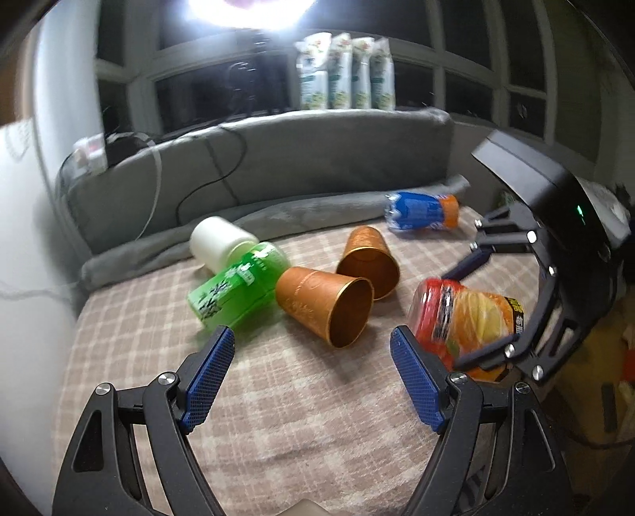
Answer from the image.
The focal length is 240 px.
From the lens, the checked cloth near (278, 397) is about 19.5 cm away.
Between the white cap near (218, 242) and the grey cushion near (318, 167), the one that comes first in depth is the white cap.
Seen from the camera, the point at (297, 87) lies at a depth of 92.7 cm.
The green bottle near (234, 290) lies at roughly 23.8 cm from the camera.
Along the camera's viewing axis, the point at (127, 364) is 21.4 cm out.
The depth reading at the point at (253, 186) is 39.9 cm.
